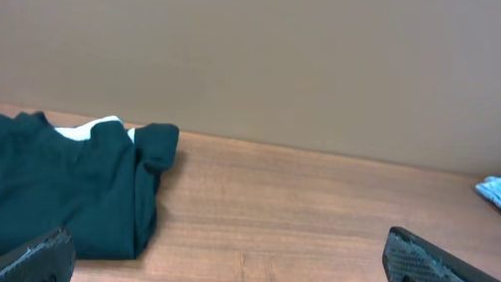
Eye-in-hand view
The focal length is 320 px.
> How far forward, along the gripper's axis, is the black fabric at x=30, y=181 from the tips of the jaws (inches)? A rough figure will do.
10 inches or so.
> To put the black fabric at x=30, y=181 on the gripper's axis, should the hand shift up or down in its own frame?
Move down.
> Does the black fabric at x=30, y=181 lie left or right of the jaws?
Left!
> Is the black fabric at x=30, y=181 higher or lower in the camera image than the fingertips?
The black fabric at x=30, y=181 is higher in the camera image.
